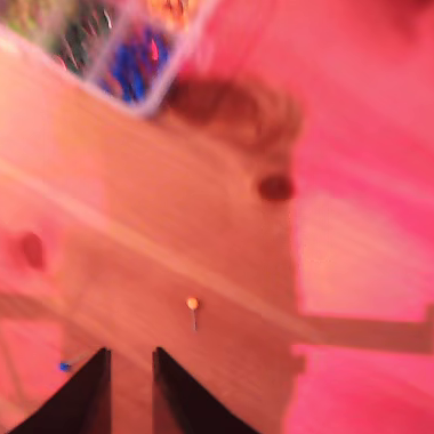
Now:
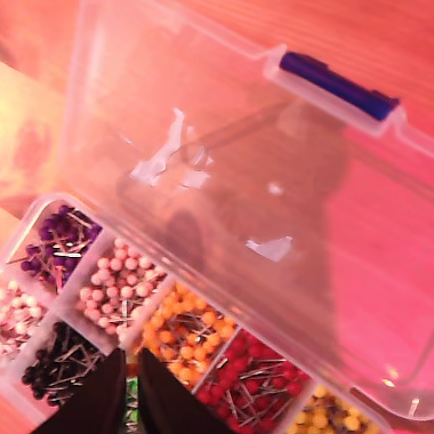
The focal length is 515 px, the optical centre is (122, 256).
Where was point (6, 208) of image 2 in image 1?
out of view
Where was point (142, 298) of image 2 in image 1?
out of view
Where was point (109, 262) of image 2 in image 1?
out of view
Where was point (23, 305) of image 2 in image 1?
out of view
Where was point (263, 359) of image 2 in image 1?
out of view
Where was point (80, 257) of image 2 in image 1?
out of view
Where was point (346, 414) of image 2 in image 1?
out of view
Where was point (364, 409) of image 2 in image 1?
out of view
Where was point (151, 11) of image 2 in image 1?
out of view
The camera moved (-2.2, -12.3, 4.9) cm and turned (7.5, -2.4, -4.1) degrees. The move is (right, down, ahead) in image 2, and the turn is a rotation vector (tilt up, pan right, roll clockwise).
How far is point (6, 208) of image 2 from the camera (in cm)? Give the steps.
In image 1: out of view, so can't triangulate
Depth by eye ≈ 19.0 cm
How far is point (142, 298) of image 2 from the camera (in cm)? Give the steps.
In image 1: out of view, so can't triangulate
Depth by eye ≈ 16.6 cm
